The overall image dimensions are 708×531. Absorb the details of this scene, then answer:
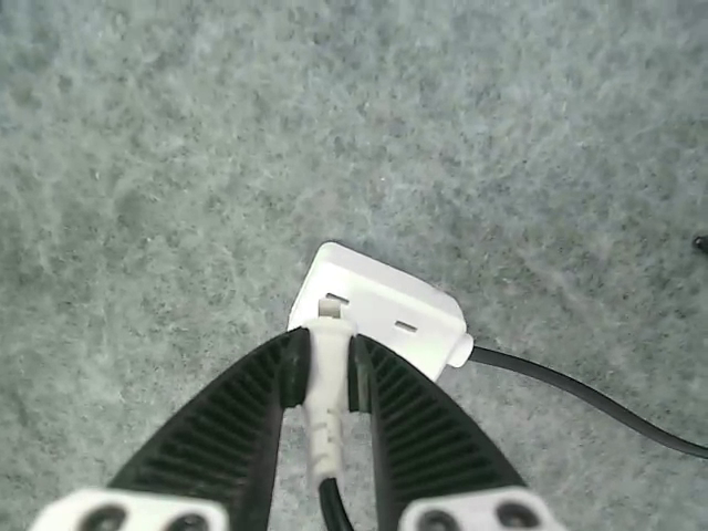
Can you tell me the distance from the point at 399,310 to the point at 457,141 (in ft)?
0.173

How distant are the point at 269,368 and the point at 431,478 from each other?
1.78 inches

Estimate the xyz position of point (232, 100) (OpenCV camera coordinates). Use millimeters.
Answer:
(-37, -47, 142)

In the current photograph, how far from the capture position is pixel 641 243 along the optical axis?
0.524 feet

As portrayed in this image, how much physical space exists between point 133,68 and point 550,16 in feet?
0.377

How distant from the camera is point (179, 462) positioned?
0.270ft

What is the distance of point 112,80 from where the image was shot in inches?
5.47

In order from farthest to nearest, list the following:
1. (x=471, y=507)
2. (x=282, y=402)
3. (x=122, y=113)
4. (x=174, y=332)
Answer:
(x=174, y=332), (x=122, y=113), (x=282, y=402), (x=471, y=507)

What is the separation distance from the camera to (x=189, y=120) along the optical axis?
0.470ft

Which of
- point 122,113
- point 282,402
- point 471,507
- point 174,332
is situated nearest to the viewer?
point 471,507

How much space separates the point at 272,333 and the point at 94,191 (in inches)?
2.73

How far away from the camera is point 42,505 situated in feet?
0.633

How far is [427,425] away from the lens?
9.6cm

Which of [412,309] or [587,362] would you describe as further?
[587,362]

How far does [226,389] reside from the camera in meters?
0.101

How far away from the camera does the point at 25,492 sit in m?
0.190

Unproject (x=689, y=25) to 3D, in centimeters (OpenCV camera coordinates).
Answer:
(9.0, -6.7, 13.8)

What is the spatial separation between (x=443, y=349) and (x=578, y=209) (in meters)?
0.060

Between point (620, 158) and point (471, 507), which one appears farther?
point (620, 158)

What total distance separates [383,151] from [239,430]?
9.0 centimetres

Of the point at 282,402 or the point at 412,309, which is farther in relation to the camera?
the point at 412,309

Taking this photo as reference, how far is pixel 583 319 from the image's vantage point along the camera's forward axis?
16.9 centimetres

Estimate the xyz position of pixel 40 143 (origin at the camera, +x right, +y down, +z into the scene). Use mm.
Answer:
(-94, -36, 145)
